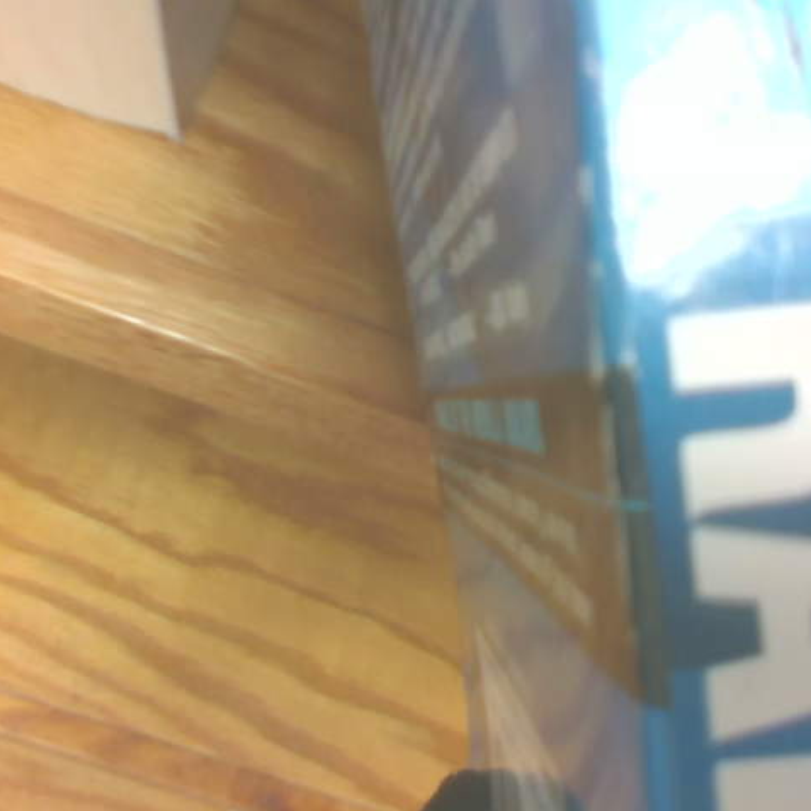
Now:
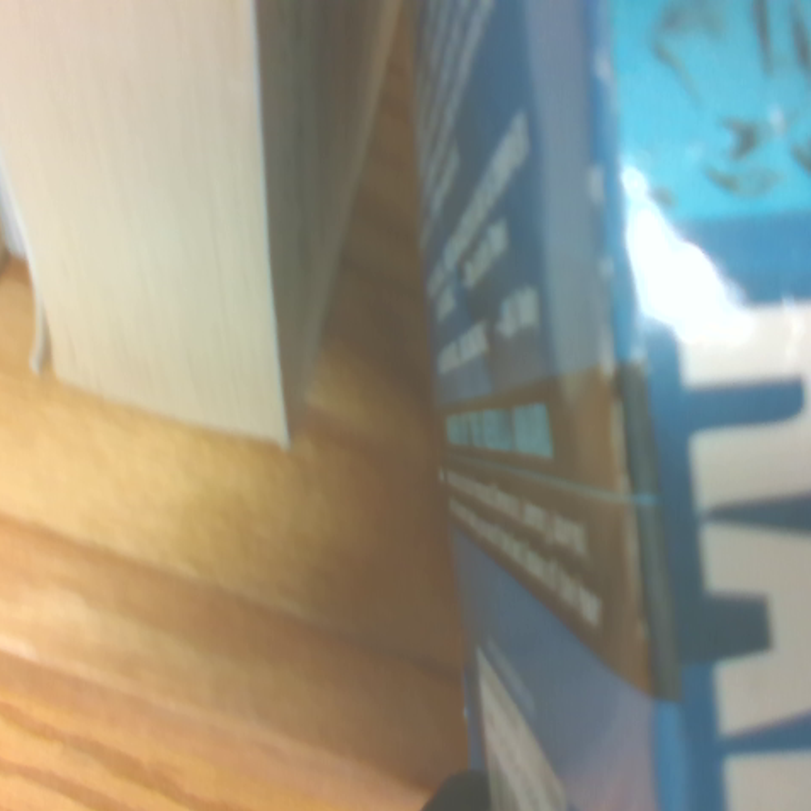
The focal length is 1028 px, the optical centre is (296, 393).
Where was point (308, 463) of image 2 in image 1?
[199, 153]
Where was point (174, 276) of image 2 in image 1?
out of view
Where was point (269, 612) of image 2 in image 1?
[160, 252]
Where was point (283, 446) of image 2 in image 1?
[174, 137]
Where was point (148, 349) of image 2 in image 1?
[59, 39]
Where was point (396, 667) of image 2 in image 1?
[263, 295]
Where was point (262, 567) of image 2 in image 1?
[156, 221]
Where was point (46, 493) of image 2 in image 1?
out of view
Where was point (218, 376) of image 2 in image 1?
[118, 65]
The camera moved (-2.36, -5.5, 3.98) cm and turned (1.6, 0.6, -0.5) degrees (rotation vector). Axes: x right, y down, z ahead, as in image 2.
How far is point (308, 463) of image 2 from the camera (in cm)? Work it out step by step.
Same point in image 1: (199, 153)
Lens distortion: small
Corrected for the turn = (199, 153) rotated by (-1.6, -0.6, 0.5) degrees = (191, 182)
Shift in y = 182 − 463 = -281 px
Pixels from centre = 182 − 393 = -211 px
Depth = (focal length × move down − pixels from centre × move ahead) / shift = (1028 × (-5.5) − (-211) × 3.98) / (-281) = (-5654 − (-839.78)) / (-281) = -4814.22 / (-281) = 17.1 cm
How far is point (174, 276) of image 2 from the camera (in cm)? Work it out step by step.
Same point in image 1: out of view, so can't triangulate
Depth ≈ 14.5 cm
